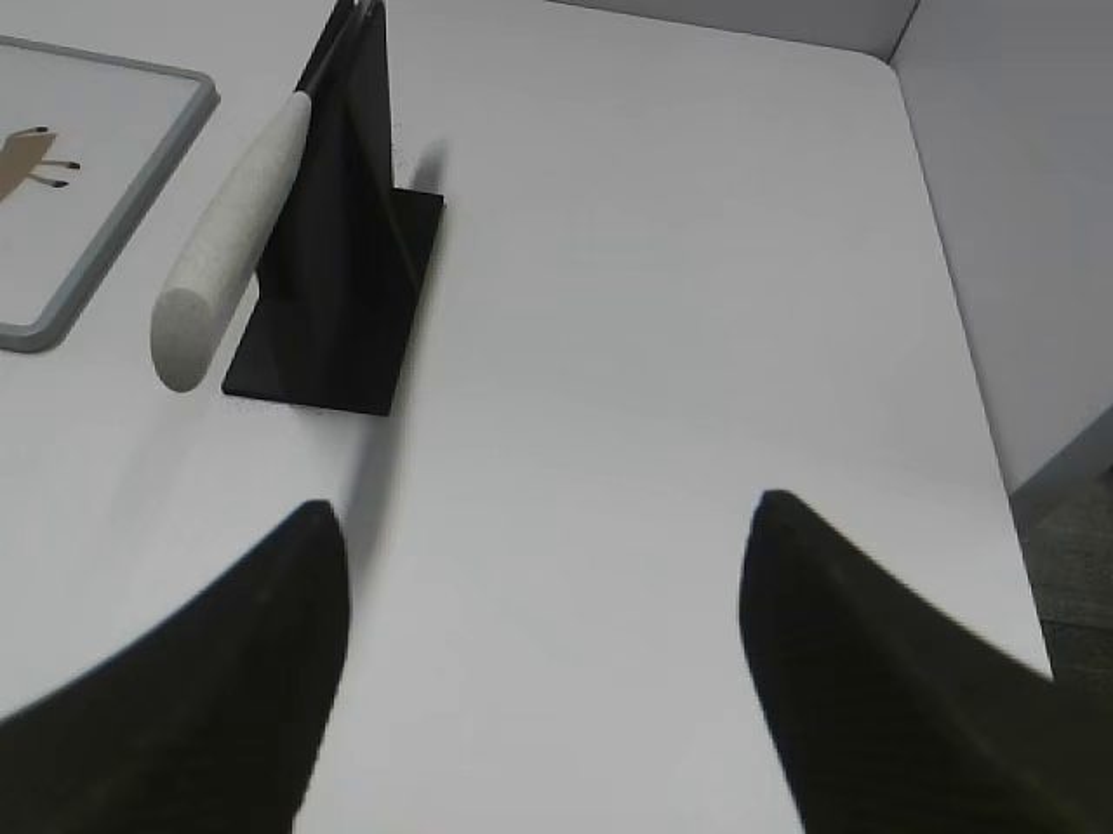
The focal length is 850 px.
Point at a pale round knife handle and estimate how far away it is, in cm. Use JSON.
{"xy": [206, 282], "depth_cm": 24.9}
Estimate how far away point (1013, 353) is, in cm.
43.8
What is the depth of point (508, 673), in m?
0.341
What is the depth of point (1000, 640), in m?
0.371
